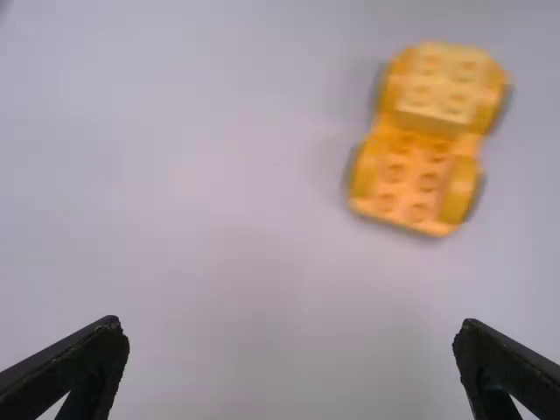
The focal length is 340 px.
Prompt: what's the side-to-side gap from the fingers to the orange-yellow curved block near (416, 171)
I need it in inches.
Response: 2.6 inches right

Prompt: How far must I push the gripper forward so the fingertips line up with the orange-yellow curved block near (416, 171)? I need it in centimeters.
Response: 9.4 centimeters

